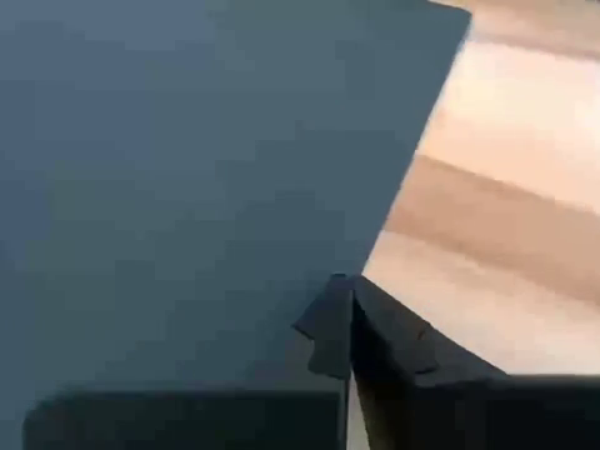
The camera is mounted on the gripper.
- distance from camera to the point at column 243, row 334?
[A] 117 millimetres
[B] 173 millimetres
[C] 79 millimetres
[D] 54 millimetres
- [A] 117 millimetres
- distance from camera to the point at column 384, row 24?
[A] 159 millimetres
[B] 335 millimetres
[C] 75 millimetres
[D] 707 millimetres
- [A] 159 millimetres
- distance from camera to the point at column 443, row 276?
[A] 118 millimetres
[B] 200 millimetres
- [A] 118 millimetres
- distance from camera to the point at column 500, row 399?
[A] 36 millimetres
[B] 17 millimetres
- [A] 36 millimetres
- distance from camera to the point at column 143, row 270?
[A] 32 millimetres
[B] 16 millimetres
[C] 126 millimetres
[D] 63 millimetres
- [C] 126 millimetres
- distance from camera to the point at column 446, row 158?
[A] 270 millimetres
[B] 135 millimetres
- [B] 135 millimetres
